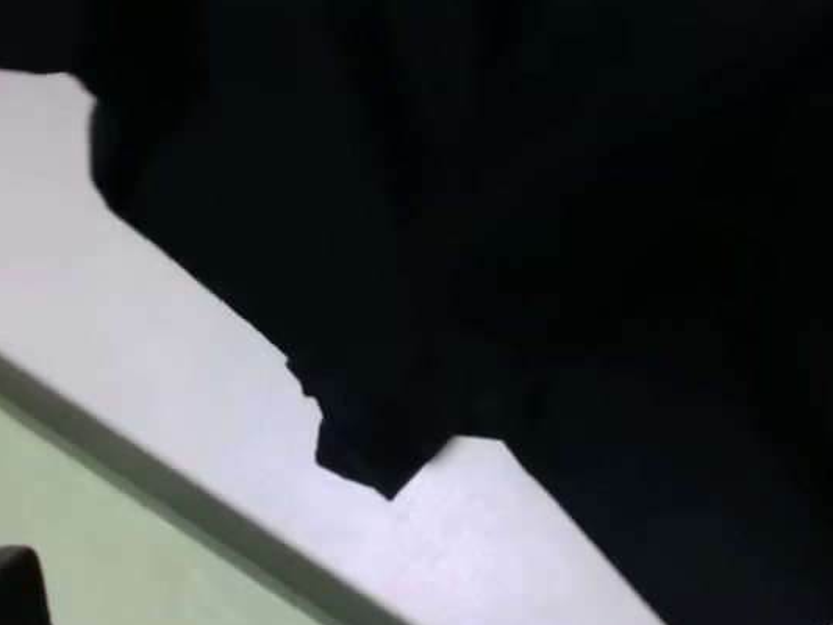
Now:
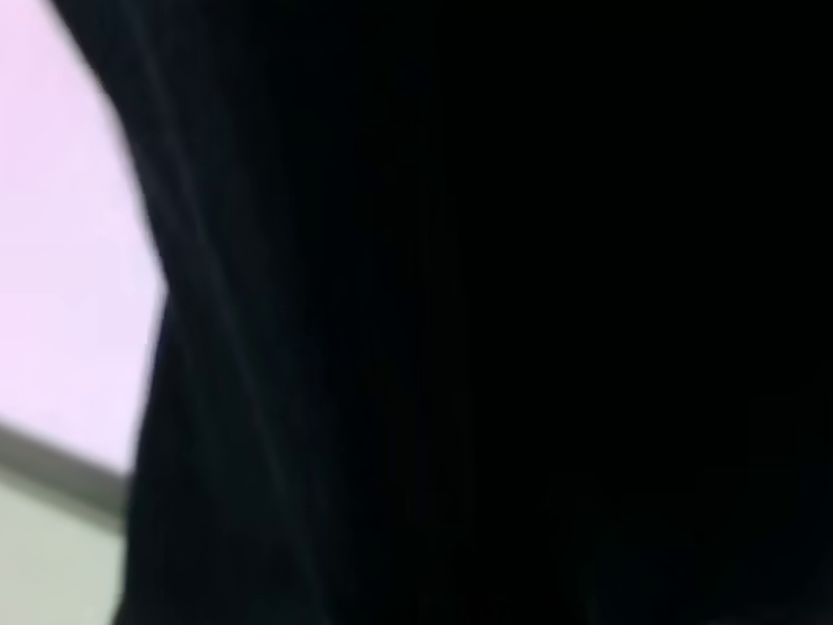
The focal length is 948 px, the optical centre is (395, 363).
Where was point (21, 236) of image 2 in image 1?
[89, 248]
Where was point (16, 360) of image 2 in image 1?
[41, 343]
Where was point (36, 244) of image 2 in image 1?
[102, 259]
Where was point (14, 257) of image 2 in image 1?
[76, 262]
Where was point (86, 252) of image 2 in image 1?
[148, 281]
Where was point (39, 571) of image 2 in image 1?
out of view
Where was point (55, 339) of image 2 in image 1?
[89, 338]
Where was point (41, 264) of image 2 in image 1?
[100, 276]
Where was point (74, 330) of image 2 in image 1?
[110, 336]
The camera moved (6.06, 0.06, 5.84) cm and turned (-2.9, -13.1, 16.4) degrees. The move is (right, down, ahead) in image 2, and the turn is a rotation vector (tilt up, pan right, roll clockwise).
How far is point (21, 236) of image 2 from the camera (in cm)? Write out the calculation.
Match in image 1: (89, 248)
Lens distortion: small
With the camera's turn undone = (89, 248) rotated by (2.9, 13.1, -16.4) degrees = (286, 264)
Shift in x = 286 - 21 = 265 px
Pixels from centre = 286 - 395 = -109 px
Depth = (focal length * move right - pixels from centre * move ahead) / shift = (948 * 6.06 - (-109) * 5.84) / 265 = (5744.88 - (-636.56)) / 265 = 6381.44 / 265 = 24.1 cm
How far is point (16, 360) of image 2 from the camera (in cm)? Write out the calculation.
Match in image 1: (41, 343)
Lens distortion: small
With the camera's turn undone = (41, 343) rotated by (2.9, 13.1, -16.4) degrees = (271, 363)
Shift in x = 271 - 16 = 255 px
Pixels from centre = 271 - 395 = -124 px
Depth = (focal length * move right - pixels from centre * move ahead) / shift = (948 * 6.06 - (-124) * 5.84) / 255 = (5744.88 - (-724.16)) / 255 = 6469.04 / 255 = 25.4 cm
